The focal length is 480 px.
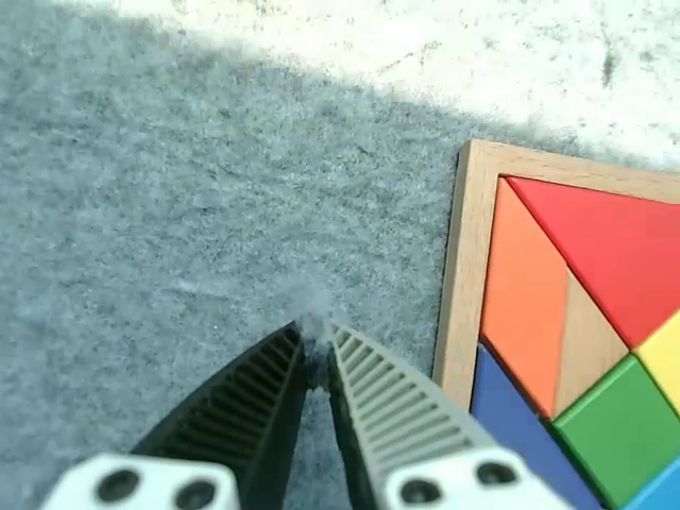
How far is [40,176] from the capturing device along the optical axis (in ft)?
0.449

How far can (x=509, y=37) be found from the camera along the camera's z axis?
0.546 feet

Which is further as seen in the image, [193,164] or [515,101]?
[515,101]

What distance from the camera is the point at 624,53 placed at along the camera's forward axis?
0.574ft

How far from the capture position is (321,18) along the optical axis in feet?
0.506

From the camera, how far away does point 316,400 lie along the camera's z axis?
0.485ft

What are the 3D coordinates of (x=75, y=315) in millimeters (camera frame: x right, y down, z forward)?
(-75, 17, 137)

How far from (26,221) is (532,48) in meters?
0.171

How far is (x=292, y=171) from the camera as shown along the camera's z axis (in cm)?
15.1

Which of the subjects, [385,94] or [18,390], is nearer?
[18,390]

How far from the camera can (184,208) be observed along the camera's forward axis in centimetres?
14.4

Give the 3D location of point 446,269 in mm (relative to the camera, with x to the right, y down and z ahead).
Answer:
(34, 5, 154)

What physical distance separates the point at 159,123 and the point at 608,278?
0.491 ft

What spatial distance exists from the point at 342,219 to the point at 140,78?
7.3 cm

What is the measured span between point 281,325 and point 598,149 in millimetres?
127

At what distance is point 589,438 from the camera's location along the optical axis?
0.154 meters

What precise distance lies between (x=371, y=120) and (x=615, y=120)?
90 millimetres

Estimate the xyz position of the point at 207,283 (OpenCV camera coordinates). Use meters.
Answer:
(-0.040, 0.008, 0.144)

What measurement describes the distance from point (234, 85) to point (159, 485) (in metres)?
0.116

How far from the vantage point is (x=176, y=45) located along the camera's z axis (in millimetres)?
146
